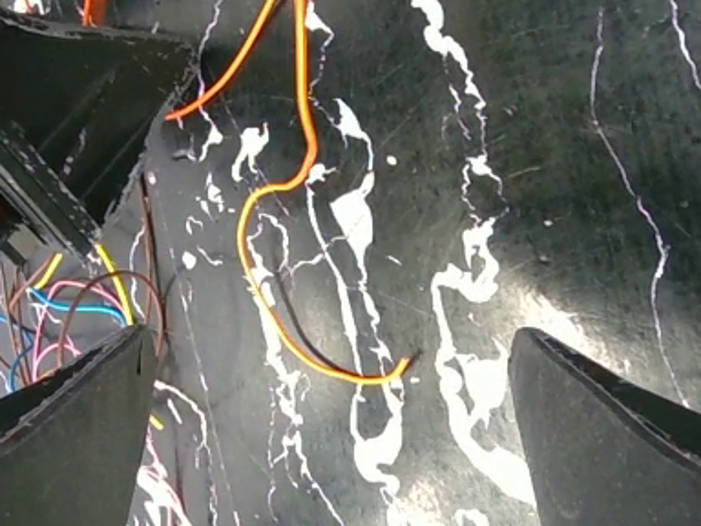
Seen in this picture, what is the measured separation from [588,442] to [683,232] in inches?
3.20

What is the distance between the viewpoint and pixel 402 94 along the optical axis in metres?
0.204

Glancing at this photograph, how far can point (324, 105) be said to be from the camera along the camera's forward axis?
22.1 centimetres

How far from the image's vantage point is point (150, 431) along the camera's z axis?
0.990 feet

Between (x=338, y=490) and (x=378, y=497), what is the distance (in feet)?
0.055

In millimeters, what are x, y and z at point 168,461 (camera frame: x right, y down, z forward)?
(-76, 82, 297)

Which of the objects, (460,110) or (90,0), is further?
(90,0)

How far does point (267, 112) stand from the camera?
235 millimetres

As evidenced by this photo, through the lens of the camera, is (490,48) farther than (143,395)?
Yes

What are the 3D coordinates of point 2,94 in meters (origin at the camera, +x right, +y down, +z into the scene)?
(-0.090, -0.044, 0.182)

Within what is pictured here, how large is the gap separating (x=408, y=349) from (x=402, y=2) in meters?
0.100

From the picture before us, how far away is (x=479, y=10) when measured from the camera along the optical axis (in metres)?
0.186

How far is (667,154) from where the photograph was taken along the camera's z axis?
164mm

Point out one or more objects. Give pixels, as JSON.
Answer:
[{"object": "single orange cable", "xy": [311, 143]}]

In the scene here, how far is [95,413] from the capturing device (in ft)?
0.364

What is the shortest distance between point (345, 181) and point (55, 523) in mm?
143

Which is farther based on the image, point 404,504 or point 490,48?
point 404,504

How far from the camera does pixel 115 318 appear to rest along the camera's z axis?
304 millimetres
